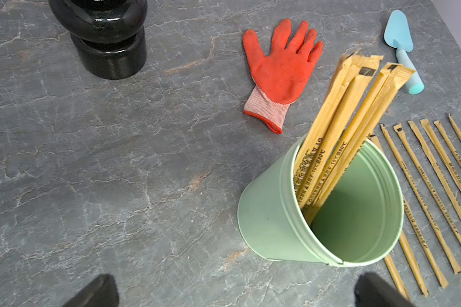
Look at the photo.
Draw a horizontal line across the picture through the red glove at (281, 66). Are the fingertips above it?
no
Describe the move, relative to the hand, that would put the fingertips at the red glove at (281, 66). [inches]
right by 3.3, then up by 0.4, then forward by 14.6
